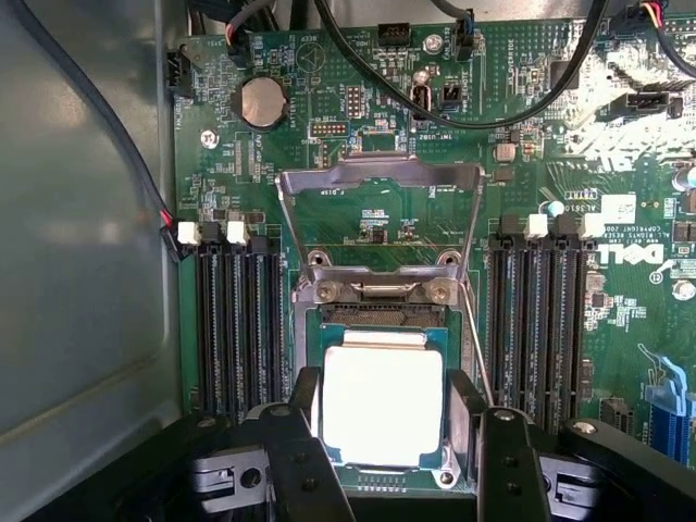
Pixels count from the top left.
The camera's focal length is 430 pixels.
Query: I need the actual distance from the cpu at <383, 406> to the board at <359, 109>, not the on-screen one. Measure in mm.
Result: 118 mm
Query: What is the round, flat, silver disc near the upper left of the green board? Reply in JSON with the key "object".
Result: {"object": "coin cell battery"}
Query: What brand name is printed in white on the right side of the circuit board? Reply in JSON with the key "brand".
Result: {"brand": "Dell"}
Query: What distance separates the board at <359, 109> from the camera in mm?
Result: 179 mm
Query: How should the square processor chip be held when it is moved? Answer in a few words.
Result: By its edges, without touching the contacts
